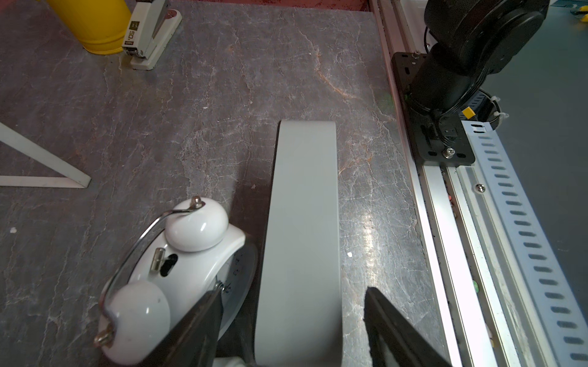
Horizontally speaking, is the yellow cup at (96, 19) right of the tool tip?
no
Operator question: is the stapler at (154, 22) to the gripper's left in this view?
yes
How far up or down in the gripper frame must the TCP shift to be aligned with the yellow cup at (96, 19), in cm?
You need 15.1 cm up.
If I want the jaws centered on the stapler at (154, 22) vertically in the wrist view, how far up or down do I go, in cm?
It's 15.3 cm up.
